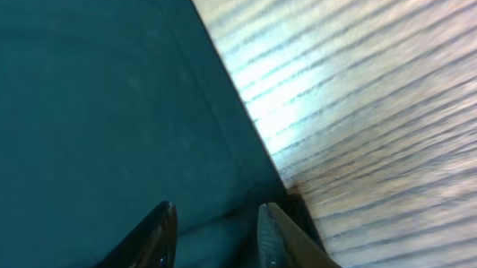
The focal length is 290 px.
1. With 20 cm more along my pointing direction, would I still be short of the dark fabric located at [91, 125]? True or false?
False
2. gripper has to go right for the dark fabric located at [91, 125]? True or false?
False
